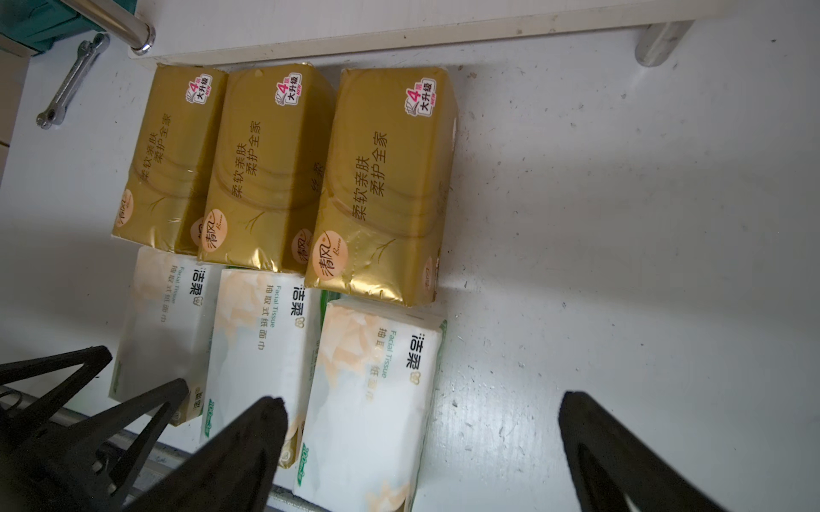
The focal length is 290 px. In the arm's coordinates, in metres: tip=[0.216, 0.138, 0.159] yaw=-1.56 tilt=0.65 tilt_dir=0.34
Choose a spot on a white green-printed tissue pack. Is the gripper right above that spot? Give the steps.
White green-printed tissue pack: pixel (371, 390)
Spot straight below the gripper: (460, 343)
Error right in the image ≈ -0.057 m
Error up in the image ≈ -0.025 m
Image right, in the arm's axes = (cos(yaw), sin(yaw)) = (cos(-1.56), sin(-1.56)) = (0.011, -1.000)
Image up, in the arm's axes = (-sin(yaw), cos(yaw)) = (1.000, 0.011)
Move = error right × image right + error up × image up = -0.057 × (0.011, -1.000) + (-0.025) × (1.000, 0.011) = (-0.026, 0.057) m
New position = tip + move = (0.216, 0.138) + (-0.026, 0.057) = (0.190, 0.195) m
Distance to move = √((-0.026)² + 0.057²) = 0.063 m
Lined up (within 0.02 m)? 0.063 ≥ 0.02, so no
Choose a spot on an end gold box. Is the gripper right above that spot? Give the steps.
End gold box: pixel (382, 205)
Spot straight below the gripper: (460, 343)
Error right in the image ≈ -0.043 m
Error up in the image ≈ 0.092 m
Image right, in the arm's axes = (cos(yaw), sin(yaw)) = (cos(-1.56), sin(-1.56)) = (0.011, -1.000)
Image up, in the arm's axes = (-sin(yaw), cos(yaw)) = (1.000, 0.011)
Move = error right × image right + error up × image up = -0.043 × (0.011, -1.000) + 0.092 × (1.000, 0.011) = (0.092, 0.044) m
New position = tip + move = (0.216, 0.138) + (0.092, 0.044) = (0.308, 0.182) m
Distance to move = √(0.092² + 0.044²) = 0.102 m
Lined up (within 0.02 m)? 0.102 ≥ 0.02, so no
